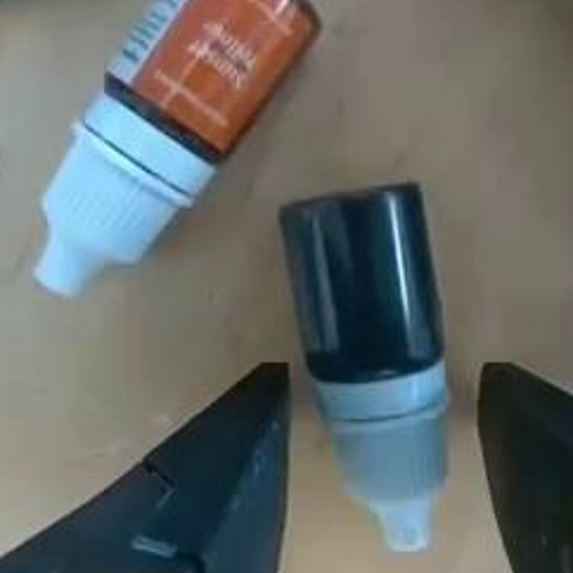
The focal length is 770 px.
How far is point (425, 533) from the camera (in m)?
0.105
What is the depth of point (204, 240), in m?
0.110
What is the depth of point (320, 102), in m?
0.109
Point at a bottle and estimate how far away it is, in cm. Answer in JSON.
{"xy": [223, 36], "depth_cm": 9.1}
